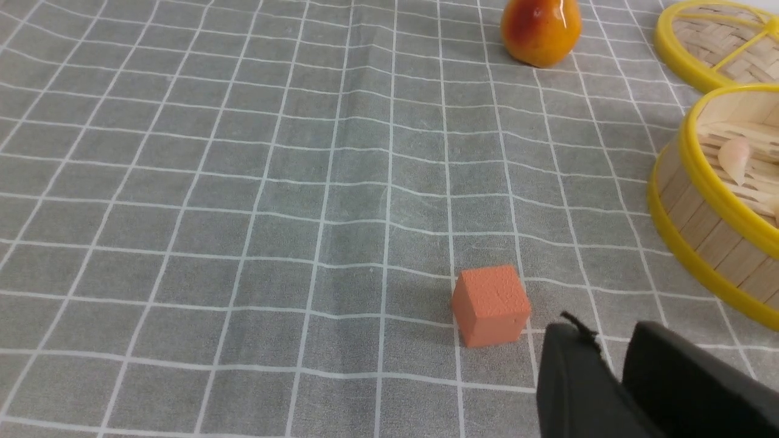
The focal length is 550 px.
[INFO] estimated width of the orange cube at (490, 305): 0.048m
